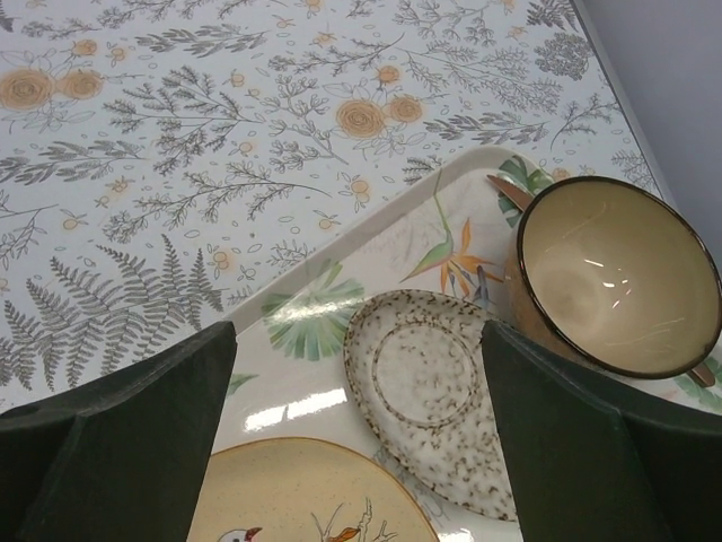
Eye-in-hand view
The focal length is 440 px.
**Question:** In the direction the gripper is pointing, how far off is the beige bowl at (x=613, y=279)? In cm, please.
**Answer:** Approximately 11.4 centimeters

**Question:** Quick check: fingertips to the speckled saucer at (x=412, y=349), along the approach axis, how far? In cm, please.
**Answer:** Approximately 6.7 centimeters

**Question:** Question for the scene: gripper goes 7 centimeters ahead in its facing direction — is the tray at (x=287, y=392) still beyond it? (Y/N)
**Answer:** N

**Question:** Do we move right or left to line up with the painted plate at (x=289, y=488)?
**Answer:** Left

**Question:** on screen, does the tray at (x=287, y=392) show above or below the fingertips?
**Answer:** Below

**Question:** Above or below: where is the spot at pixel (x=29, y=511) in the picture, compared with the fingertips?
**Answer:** Below

